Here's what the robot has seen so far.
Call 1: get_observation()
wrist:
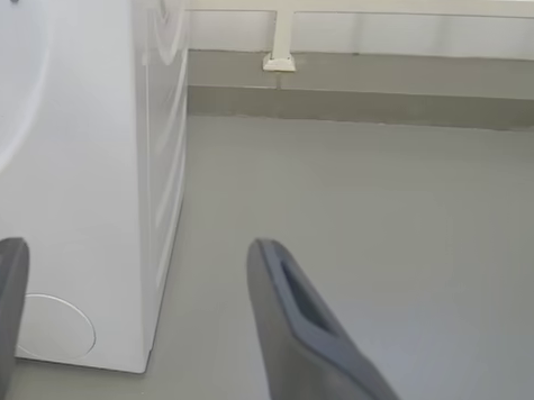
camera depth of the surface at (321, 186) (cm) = 103.2
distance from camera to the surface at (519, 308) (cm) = 82.2
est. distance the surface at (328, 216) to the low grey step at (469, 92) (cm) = 48.2
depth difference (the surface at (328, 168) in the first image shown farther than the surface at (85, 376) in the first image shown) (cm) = 46.4
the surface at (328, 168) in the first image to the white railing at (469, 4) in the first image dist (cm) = 46.7
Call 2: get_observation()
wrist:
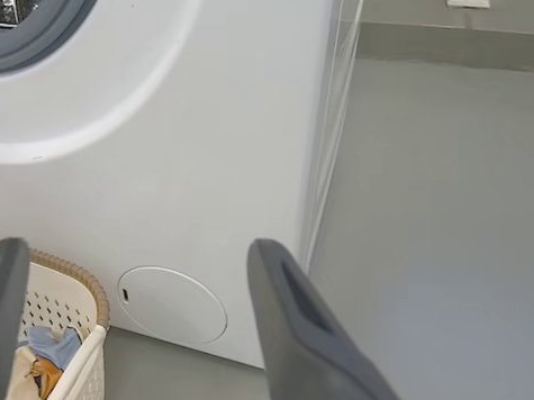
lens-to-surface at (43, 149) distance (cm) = 43.1
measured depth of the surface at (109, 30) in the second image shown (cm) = 36.2
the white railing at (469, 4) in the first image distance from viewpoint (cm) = 123.6
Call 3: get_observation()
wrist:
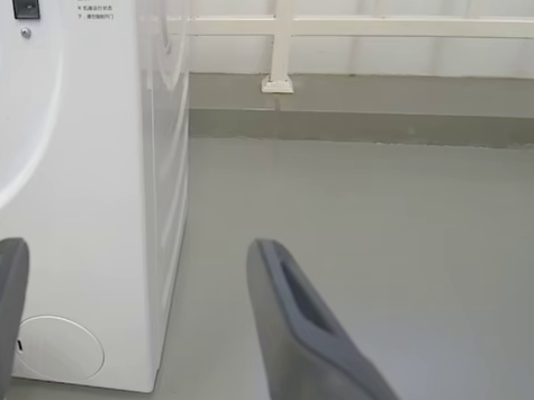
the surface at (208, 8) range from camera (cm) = 124.4
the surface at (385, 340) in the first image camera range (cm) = 74.4
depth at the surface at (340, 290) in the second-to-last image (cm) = 64.9
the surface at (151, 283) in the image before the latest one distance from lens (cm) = 49.5
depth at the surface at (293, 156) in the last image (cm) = 122.0
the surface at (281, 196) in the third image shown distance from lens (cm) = 107.4
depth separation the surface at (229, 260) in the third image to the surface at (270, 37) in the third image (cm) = 40.6
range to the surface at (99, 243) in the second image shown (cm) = 47.8
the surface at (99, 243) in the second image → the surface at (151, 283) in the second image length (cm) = 6.0
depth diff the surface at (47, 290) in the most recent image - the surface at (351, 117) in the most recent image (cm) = -71.8
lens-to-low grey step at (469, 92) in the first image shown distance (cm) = 124.8
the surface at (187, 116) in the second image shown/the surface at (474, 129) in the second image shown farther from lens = surface at (474, 129) in the second image shown
